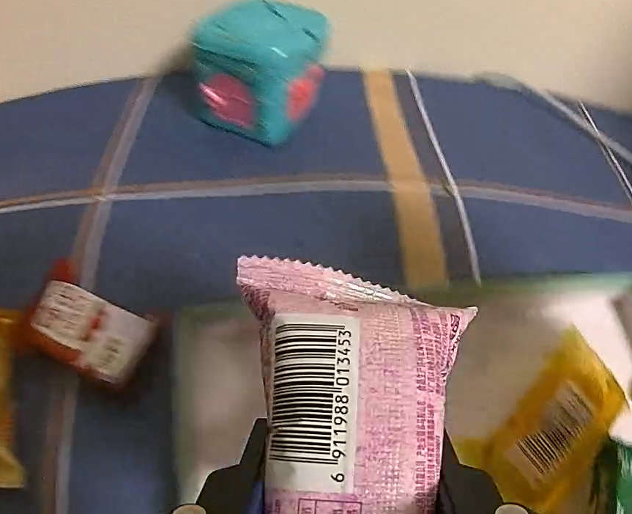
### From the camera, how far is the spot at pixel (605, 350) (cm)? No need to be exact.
Roughly 24 centimetres

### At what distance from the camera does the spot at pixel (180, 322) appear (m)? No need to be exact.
Roughly 0.20 metres

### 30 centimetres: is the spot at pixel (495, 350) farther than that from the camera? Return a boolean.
False

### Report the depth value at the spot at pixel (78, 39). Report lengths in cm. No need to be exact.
Roughly 33 centimetres

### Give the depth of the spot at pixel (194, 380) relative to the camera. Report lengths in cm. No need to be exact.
Roughly 21 centimetres

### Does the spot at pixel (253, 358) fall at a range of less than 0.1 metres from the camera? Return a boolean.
False

